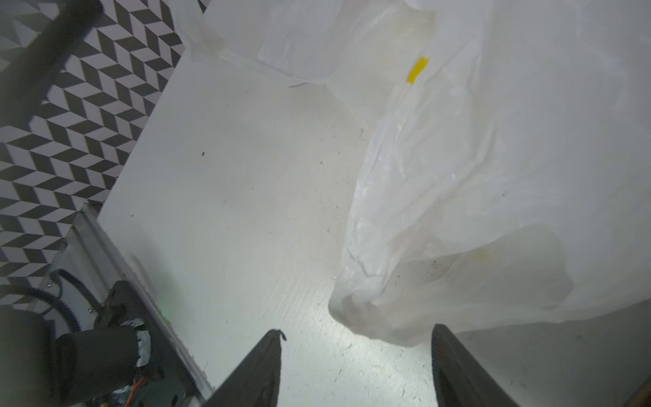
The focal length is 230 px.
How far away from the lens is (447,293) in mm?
159

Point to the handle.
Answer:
(360, 306)

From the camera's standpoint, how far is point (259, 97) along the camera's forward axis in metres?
0.28

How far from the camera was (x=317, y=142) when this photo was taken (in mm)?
232

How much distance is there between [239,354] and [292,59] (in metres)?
0.30

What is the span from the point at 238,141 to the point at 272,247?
13.7 centimetres

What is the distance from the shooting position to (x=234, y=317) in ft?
0.74

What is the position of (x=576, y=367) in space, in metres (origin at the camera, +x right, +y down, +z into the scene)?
(0.134, 0.087, 0.129)

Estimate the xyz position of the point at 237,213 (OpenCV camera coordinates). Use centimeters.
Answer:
(-11.2, 0.9, 25.4)

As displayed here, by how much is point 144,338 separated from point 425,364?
0.28 meters

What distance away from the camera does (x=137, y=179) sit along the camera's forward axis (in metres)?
0.35

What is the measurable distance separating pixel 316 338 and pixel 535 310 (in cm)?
15.4

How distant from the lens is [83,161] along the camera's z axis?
0.38 m

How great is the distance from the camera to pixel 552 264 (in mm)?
143

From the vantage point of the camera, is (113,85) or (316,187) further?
(113,85)

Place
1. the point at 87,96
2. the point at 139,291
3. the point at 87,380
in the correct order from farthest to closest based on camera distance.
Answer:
1. the point at 87,96
2. the point at 139,291
3. the point at 87,380

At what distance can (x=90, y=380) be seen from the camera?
0.657 feet
